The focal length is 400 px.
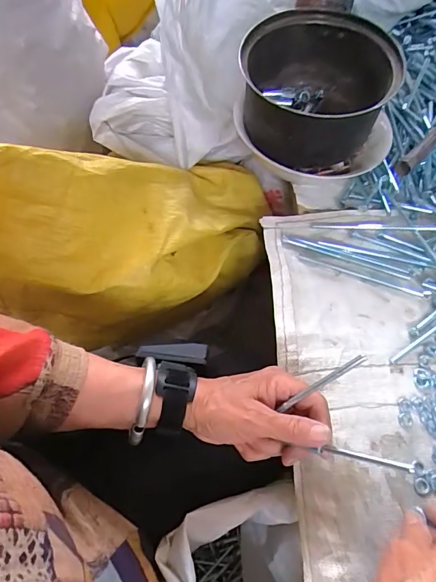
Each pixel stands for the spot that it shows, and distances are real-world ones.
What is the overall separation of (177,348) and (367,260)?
0.790 feet

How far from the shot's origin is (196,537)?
38.6 centimetres

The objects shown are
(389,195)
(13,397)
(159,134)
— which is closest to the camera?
(13,397)

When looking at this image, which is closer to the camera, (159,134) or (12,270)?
(12,270)

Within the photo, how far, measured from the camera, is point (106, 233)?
0.437 m

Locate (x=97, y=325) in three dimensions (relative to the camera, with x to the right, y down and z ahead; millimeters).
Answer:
(-149, 42, 493)

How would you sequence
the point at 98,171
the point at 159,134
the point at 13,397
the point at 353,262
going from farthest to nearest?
the point at 159,134, the point at 353,262, the point at 98,171, the point at 13,397

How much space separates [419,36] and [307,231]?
0.574 metres

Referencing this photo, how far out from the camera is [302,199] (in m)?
0.531

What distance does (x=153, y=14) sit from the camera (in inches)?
32.77

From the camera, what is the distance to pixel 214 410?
0.336 meters

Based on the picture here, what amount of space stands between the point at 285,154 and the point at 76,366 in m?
0.332

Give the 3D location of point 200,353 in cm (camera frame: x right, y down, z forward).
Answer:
(-1.7, 6.3, 39.9)

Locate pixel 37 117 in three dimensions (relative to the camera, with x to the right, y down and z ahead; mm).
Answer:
(-216, -208, 483)

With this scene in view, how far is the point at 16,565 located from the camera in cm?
19.9

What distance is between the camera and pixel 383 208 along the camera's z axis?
507 mm

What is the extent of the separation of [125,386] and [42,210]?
0.193 metres

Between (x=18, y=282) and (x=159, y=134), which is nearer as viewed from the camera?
(x=18, y=282)

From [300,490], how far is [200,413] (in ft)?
0.390

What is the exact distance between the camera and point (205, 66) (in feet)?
2.057

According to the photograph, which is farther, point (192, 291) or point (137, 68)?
point (137, 68)

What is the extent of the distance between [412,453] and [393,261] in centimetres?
20.8

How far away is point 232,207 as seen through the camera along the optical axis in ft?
1.865
